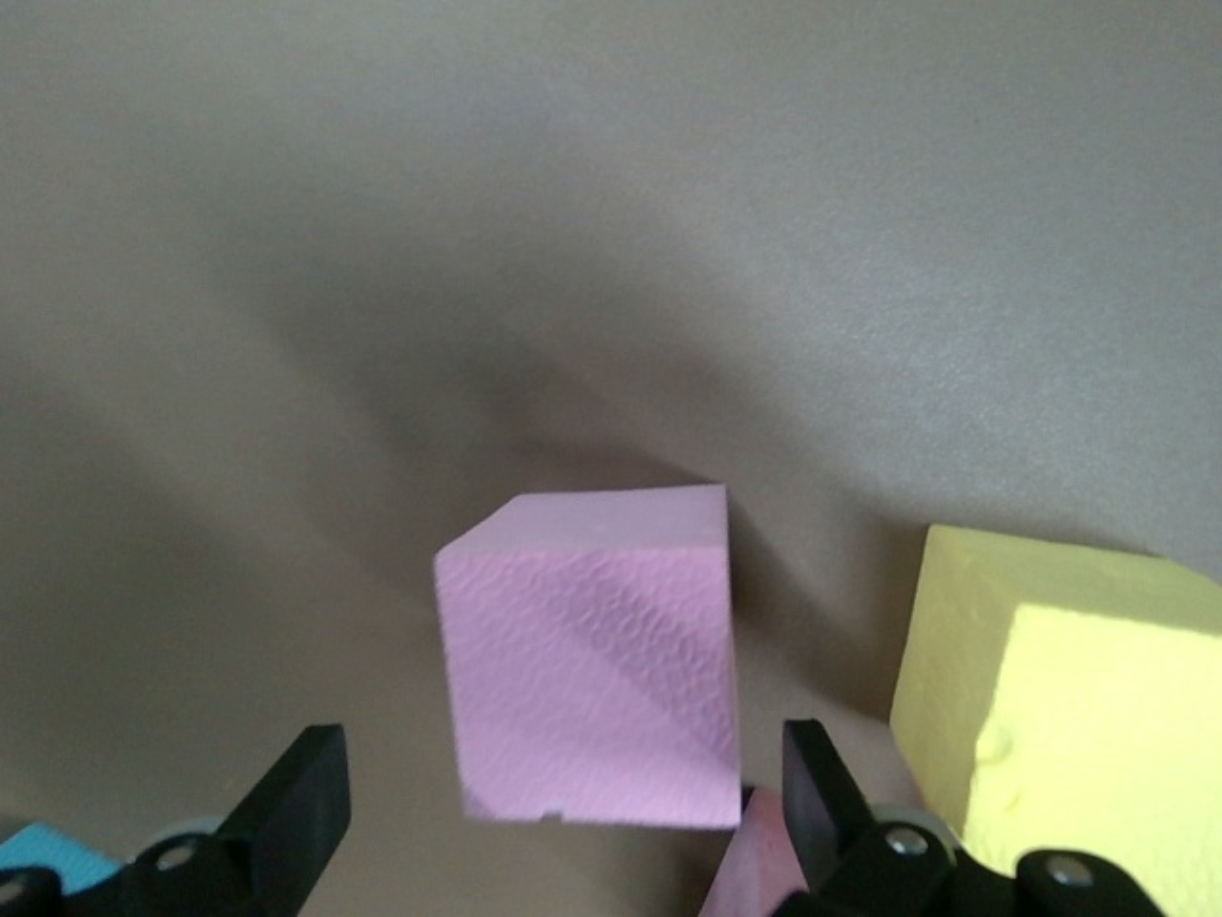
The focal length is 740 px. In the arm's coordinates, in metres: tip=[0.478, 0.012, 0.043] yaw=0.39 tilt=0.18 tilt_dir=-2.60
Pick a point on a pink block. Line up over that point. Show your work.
Pink block: at (594, 660)
Going straight down, the gripper lands at: (566, 730)
Error right in the picture ≈ 0.010 m
Error up in the picture ≈ 0.025 m
Picture right, in the arm's axes = (cos(yaw), sin(yaw)) = (cos(0.39), sin(0.39)) = (0.925, 0.380)
Picture up, in the arm's axes = (-sin(yaw), cos(yaw)) = (-0.380, 0.925)
Move = error right × picture right + error up × picture up = 0.010 × (0.925, 0.380) + 0.025 × (-0.380, 0.925) = (0.000, 0.027) m
Goal = tip + move = (0.478, 0.012) + (0.000, 0.027) = (0.478, 0.039) m
Length of the move = √(0.000² + 0.027²) = 0.027 m
Lined up already (within 0.02 m)? 0.027 ≥ 0.02, so no
